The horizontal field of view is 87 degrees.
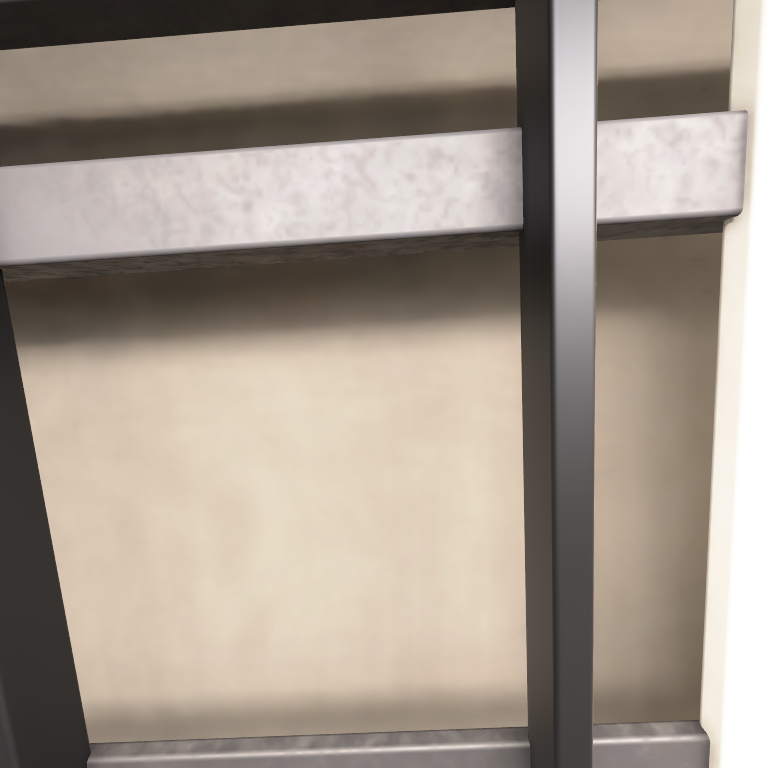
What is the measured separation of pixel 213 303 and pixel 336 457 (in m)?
0.499

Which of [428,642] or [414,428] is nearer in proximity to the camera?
[414,428]

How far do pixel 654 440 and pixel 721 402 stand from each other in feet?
1.327

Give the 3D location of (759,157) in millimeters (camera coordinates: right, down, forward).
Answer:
(541, -326, 580)

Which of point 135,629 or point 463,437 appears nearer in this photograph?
point 463,437

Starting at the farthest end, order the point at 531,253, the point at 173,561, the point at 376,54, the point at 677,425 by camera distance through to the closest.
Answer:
the point at 173,561 > the point at 677,425 > the point at 376,54 > the point at 531,253

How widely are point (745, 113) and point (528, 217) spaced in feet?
1.156

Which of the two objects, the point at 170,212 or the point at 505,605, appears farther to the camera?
the point at 505,605

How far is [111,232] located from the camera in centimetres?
62.9

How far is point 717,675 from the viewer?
715 millimetres

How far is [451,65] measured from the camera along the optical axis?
925mm

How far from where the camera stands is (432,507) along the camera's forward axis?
3.508 ft

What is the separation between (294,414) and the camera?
41.01 inches

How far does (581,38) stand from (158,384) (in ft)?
3.516

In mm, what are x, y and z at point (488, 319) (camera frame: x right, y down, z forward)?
(260, -160, 1000)

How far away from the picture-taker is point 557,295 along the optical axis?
1.718 ft

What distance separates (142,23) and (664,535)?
1.536 metres

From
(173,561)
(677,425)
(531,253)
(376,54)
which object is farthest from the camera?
(173,561)

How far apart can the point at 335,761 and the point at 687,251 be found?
4.392ft

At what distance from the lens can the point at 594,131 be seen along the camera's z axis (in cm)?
49.6

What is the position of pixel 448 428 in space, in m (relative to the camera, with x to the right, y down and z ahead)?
(0.167, 0.115, 1.039)

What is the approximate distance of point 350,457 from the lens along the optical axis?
105.4 cm

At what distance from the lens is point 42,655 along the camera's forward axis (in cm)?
69.4
